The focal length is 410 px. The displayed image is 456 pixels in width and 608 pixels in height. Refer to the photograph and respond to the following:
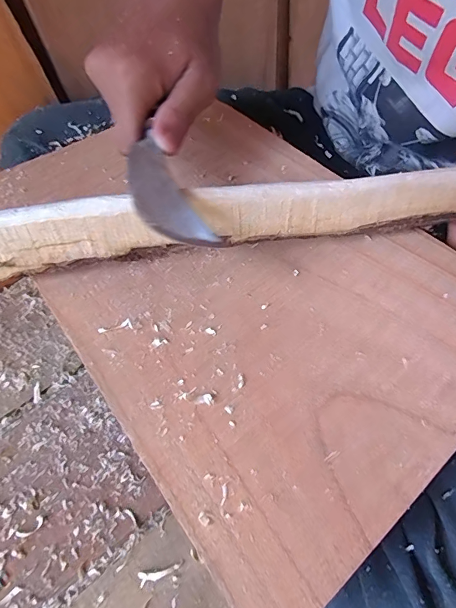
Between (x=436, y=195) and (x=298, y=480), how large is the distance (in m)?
0.17

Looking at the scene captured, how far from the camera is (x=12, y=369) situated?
1.558ft

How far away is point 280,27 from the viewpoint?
0.52 metres

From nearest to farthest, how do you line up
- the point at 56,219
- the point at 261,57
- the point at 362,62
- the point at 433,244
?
the point at 56,219 < the point at 433,244 < the point at 362,62 < the point at 261,57

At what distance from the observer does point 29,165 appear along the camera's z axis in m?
0.31

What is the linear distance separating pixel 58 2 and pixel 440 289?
1.301 feet

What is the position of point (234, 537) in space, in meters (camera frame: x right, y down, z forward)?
(0.004, 0.089, 0.166)

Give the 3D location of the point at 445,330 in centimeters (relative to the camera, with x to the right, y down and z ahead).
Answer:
(11.5, 1.3, 20.8)

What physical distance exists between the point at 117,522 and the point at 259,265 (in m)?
0.29

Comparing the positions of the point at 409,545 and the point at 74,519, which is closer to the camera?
the point at 409,545

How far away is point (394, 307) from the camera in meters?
0.22

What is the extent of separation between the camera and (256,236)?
23.3 cm

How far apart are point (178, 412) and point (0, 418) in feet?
1.10

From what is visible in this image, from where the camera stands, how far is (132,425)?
19.5cm

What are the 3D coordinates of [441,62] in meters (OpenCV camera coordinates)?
(0.130, -0.147, 0.227)

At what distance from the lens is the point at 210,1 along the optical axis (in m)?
0.25

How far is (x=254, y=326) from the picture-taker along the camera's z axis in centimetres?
21.9

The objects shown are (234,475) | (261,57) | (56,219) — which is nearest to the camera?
(234,475)

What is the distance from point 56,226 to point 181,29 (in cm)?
13.9

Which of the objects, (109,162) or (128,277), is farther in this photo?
(109,162)

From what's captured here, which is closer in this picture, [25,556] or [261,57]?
[25,556]

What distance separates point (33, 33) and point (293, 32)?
0.34 metres

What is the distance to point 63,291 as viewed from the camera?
0.24 metres
